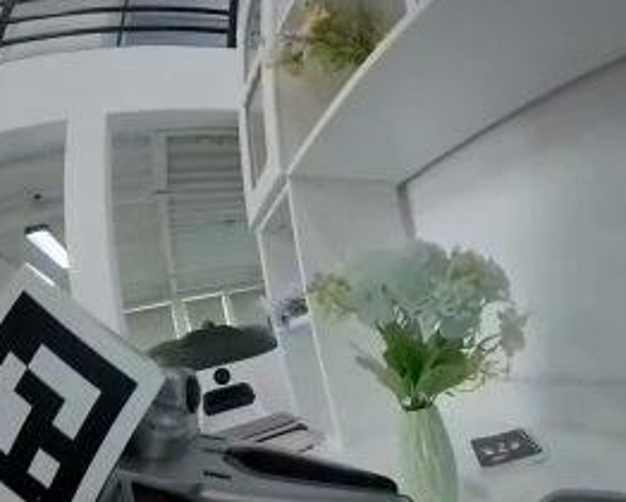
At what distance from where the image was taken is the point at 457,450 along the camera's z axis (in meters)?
0.45

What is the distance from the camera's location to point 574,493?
0.460 ft

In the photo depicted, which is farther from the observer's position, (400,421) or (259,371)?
(259,371)

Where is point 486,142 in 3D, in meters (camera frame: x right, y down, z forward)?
(0.269, -0.196, 0.577)

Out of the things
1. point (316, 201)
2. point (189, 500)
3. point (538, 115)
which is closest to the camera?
point (189, 500)

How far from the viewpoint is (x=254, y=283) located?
209.85 inches

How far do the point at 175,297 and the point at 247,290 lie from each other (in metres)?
1.02

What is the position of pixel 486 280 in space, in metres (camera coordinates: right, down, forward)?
(0.129, 0.018, 0.258)

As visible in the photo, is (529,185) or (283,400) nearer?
(529,185)

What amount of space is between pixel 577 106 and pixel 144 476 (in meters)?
0.57

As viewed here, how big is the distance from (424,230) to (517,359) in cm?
33.8

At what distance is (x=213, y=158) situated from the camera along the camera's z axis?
3.30 m

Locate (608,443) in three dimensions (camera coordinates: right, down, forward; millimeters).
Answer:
(345, 219, 291)

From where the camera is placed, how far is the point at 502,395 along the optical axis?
20.18 inches

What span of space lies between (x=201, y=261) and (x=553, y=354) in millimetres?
4629

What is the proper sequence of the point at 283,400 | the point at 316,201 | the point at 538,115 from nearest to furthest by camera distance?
1. the point at 538,115
2. the point at 316,201
3. the point at 283,400

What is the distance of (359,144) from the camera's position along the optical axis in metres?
0.62

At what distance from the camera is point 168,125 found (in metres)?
2.41

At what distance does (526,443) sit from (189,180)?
3.54 meters

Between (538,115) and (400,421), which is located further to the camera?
(538,115)

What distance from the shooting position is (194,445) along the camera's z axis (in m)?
0.15

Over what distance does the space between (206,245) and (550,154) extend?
4573mm

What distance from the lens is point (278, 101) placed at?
0.75 metres
